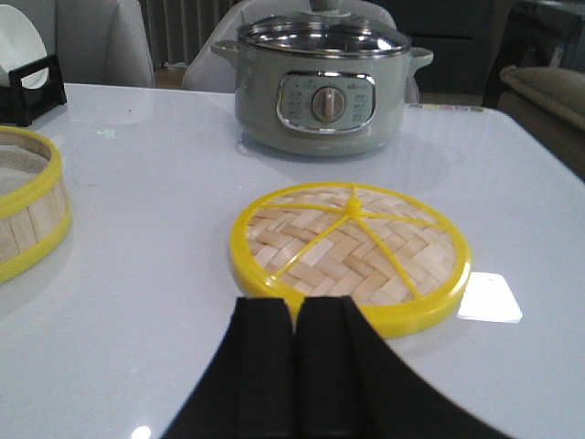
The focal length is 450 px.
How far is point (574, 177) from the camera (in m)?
0.61
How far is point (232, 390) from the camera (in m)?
0.08
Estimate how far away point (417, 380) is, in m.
0.08
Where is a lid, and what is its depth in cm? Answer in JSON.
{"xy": [366, 242], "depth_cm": 38.2}
